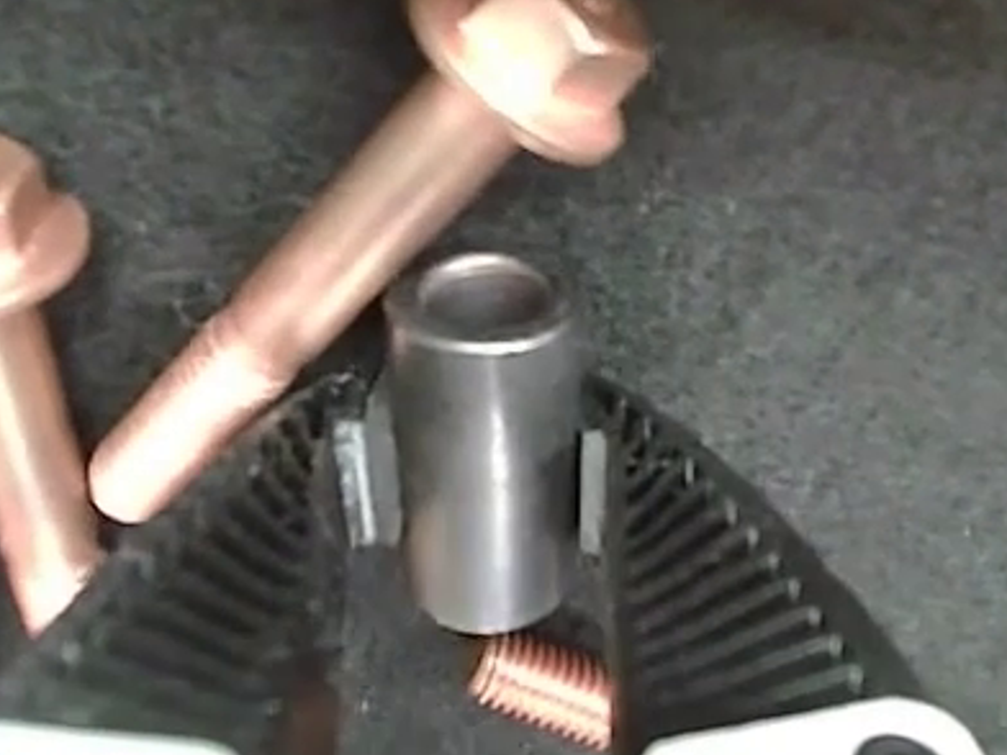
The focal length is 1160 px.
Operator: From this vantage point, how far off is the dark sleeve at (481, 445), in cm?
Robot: 11.4 cm.
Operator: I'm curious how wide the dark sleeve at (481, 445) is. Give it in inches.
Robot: 0.7 in.
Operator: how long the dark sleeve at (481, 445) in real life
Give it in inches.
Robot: 1.6 in.
